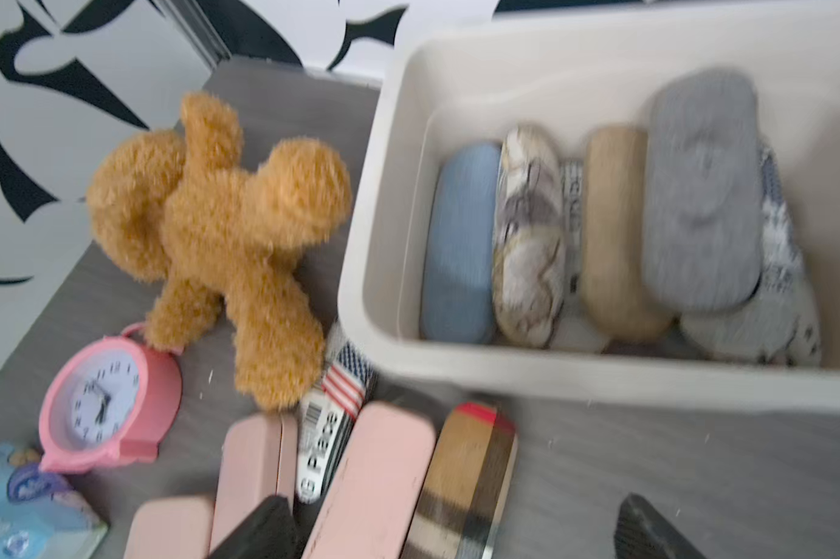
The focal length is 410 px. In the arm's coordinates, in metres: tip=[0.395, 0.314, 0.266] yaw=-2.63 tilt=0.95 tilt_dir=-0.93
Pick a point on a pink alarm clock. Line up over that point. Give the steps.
Pink alarm clock: pixel (114, 392)
Spot straight below the gripper: (522, 508)
Offset right in the picture ≈ -0.361 m
Offset up in the picture ≈ 0.081 m
Picture right, in the arm's axes = (cos(yaw), sin(yaw)) = (cos(-2.63), sin(-2.63)) = (-0.872, -0.490)
Picture up, in the arm's axes = (-sin(yaw), cos(yaw)) = (0.490, -0.872)
Move = offset right · picture right + offset up · picture up = -0.361 · (-0.872, -0.490) + 0.081 · (0.490, -0.872) = (0.354, 0.106) m
Target = tip + move = (0.395, 0.314) + (0.354, 0.106) = (0.749, 0.420) m
Length of the move = √(0.354² + 0.106²) = 0.370 m
Lined up before moving (within 0.02 m)? 0.370 ≥ 0.02, so no
